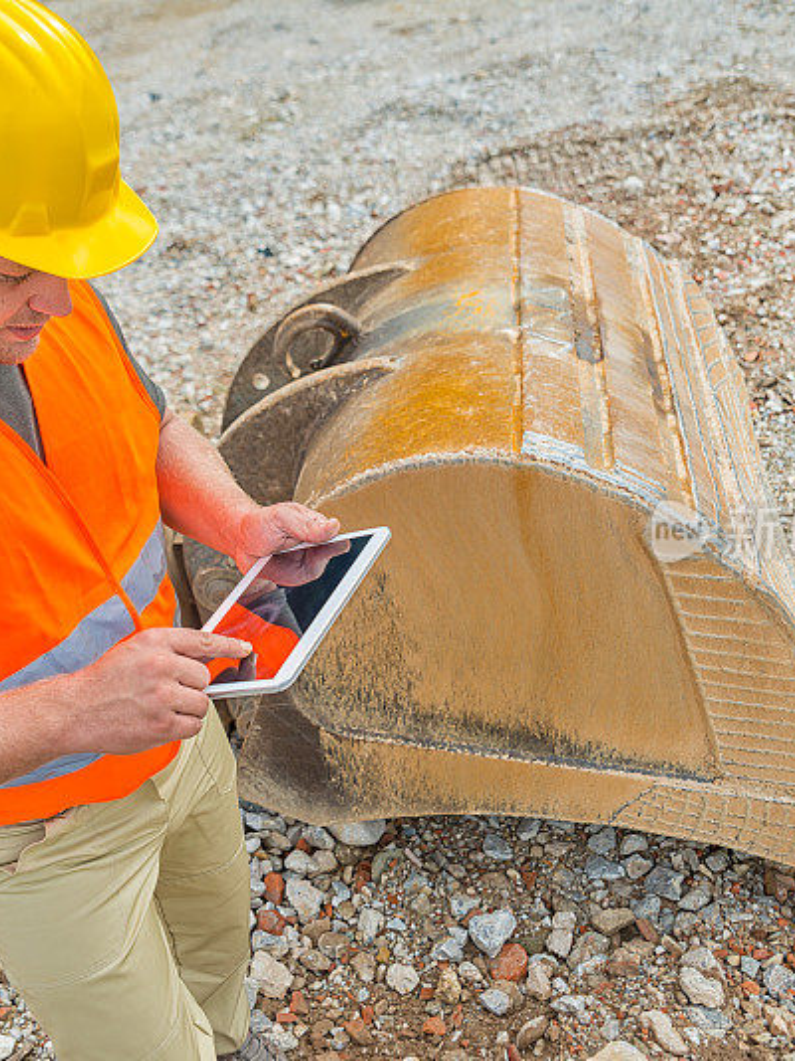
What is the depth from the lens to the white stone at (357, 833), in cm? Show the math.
Edges: (329, 831), (386, 825)
Actual size across the view ≈ 15.7 cm
Apparent size = √((386 − 329)² + (831 − 825)²) = 57 px
Focal length ≈ 1190 px
Depth = focal length × actual size ÷ apparent size = 1190 × 15.7 ÷ 57 = 327.8 cm
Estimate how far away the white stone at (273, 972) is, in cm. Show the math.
Edges: (267, 953), (267, 998)
Actual size across the view ≈ 11.2 cm
Apparent size = 998 − 953 = 45 px
Depth = focal length × actual size ÷ apparent size = 1190 × 11.2 ÷ 45 = 296.2 cm
